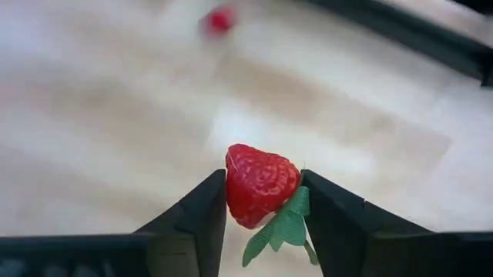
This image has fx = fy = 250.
- How about the red strawberry at [263, 179], does it exceed 4 cm across?
- nope
